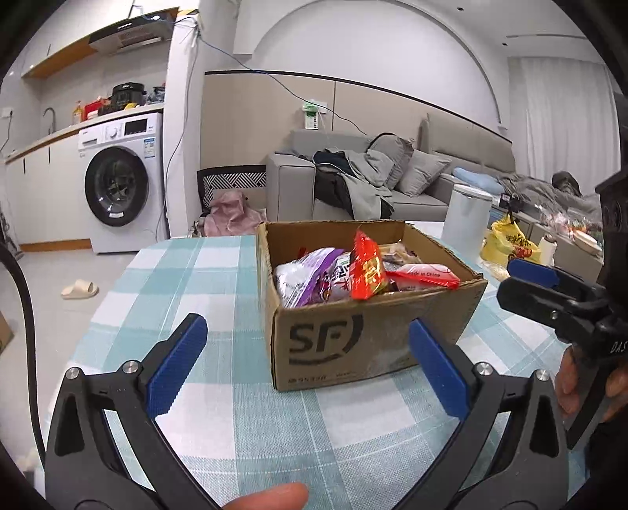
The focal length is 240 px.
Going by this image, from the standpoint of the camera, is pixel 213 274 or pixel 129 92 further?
pixel 129 92

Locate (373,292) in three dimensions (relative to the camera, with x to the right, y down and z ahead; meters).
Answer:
(0.054, 0.038, 0.196)

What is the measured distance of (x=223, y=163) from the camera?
2.468 metres

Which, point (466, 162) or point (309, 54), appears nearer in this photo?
point (309, 54)

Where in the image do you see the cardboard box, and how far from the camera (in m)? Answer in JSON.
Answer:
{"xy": [373, 337], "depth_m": 0.217}

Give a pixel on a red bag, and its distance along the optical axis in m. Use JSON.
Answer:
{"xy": [367, 267], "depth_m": 0.214}

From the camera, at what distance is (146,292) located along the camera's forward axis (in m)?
0.386

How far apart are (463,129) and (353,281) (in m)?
3.671

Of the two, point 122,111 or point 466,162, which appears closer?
point 122,111

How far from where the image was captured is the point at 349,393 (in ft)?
0.808

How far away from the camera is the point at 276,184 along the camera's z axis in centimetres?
156.3

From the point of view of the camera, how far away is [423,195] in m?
2.181

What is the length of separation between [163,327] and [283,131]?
101.98 inches

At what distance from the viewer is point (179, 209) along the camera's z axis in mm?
1634

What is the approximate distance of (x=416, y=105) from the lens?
2.548 metres

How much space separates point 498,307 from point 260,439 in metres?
0.464

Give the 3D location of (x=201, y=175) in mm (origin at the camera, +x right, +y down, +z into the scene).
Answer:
(-1135, -756, 2308)

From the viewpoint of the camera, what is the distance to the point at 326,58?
7.226 ft

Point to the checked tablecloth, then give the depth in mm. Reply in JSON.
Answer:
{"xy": [220, 283], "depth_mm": 448}

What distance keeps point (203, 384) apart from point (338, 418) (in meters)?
0.164
